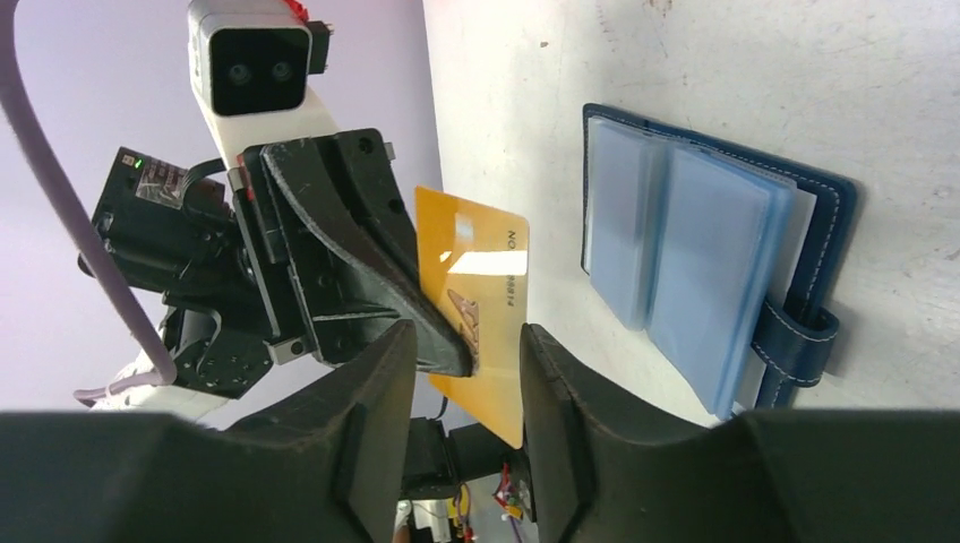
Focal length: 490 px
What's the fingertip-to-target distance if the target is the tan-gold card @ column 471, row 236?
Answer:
~3.0 cm
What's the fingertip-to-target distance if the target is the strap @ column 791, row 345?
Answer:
~10.3 cm
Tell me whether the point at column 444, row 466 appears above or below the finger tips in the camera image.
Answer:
below
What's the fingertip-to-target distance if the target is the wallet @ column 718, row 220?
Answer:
~10.4 cm
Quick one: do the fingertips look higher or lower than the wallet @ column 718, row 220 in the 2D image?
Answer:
lower
